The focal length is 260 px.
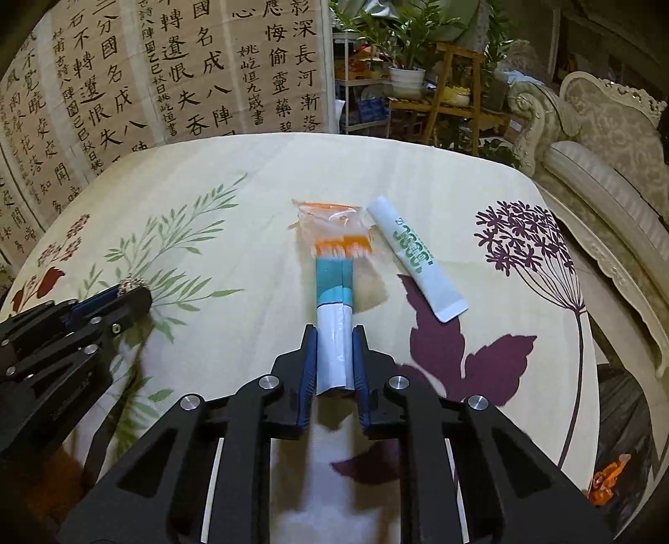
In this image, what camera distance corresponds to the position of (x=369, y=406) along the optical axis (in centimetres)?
6.9

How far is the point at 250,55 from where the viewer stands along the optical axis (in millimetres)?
572

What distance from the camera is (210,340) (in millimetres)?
134

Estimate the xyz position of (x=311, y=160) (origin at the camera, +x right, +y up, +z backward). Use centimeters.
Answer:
(-2.5, 11.6, -25.6)

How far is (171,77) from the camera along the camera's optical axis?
0.50 meters

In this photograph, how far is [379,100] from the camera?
3.607ft

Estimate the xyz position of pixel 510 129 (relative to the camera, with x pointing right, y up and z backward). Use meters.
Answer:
(1.594, 1.282, -1.680)

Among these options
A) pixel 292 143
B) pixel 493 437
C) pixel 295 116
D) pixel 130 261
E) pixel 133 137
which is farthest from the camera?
pixel 295 116

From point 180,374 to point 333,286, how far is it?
4.06 inches

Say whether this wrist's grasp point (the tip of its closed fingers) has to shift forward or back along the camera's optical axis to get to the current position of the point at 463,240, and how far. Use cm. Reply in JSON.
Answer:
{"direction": "forward", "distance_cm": 4.4}

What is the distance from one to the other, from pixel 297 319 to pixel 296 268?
3.7 cm

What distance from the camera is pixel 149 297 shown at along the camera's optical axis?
0.429 ft

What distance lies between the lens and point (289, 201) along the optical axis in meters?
0.21

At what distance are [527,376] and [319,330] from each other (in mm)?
122

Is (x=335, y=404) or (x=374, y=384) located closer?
(x=374, y=384)

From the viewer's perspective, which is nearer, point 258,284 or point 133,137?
point 258,284

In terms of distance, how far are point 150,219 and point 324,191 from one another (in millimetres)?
183

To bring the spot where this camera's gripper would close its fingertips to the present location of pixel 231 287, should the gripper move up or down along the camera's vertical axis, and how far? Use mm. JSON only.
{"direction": "up", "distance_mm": 25}

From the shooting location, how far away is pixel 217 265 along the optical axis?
170 millimetres

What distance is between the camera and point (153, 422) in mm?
99

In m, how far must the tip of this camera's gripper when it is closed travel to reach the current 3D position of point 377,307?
0.03

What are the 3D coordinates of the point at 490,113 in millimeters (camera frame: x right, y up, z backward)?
(682, 689, -825)

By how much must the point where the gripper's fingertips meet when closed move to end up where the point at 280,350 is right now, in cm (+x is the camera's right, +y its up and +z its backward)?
(-3.0, -0.6, 0.0)

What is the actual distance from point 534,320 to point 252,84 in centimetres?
92.3

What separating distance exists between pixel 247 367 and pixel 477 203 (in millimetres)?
222

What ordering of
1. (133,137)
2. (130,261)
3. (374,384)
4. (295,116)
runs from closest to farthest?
1. (374,384)
2. (130,261)
3. (133,137)
4. (295,116)

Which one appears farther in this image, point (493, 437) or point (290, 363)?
point (290, 363)
